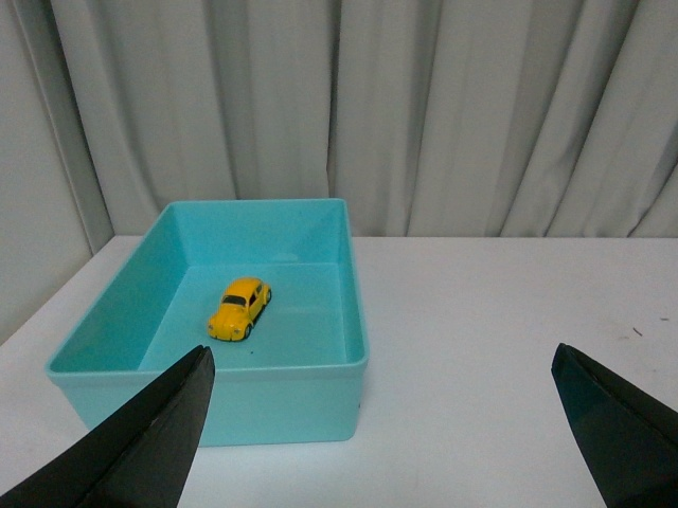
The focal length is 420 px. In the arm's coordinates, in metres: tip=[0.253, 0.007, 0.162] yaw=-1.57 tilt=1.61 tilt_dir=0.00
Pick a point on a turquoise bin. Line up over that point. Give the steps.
Turquoise bin: pixel (355, 287)
Where the gripper would land: below the picture
Gap right in the picture ≈ 0.010 m
Gap up in the picture ≈ 0.245 m
Picture right, in the arm's axes = (cos(yaw), sin(yaw)) = (cos(-1.57), sin(-1.57)) = (0.001, -1.000)
Picture up, in the arm's axes = (-sin(yaw), cos(yaw)) = (1.000, 0.001)
Move = gap right × picture right + gap up × picture up = 0.010 × (0.001, -1.000) + 0.245 × (1.000, 0.001) = (0.245, -0.010) m
Goal = tip + move = (0.253, 0.007) + (0.245, -0.010) = (0.498, -0.003) m
Distance to move = √(0.245² + (-0.010)²) = 0.245 m
Lined up already (within 0.02 m)? 0.245 ≥ 0.02, so no
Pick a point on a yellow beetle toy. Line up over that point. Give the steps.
Yellow beetle toy: pixel (241, 307)
Where the gripper would land: below the picture
Gap right in the picture ≈ -0.110 m
Gap up in the picture ≈ 0.304 m
Picture right, in the arm's axes = (cos(yaw), sin(yaw)) = (cos(-1.57), sin(-1.57)) = (0.001, -1.000)
Picture up, in the arm's axes = (-sin(yaw), cos(yaw)) = (1.000, 0.001)
Move = gap right × picture right + gap up × picture up = -0.110 × (0.001, -1.000) + 0.304 × (1.000, 0.001) = (0.304, 0.110) m
Goal = tip + move = (0.253, 0.007) + (0.304, 0.110) = (0.557, 0.117) m
Distance to move = √(0.304² + 0.110²) = 0.323 m
Lined up already (within 0.02 m)? 0.323 ≥ 0.02, so no
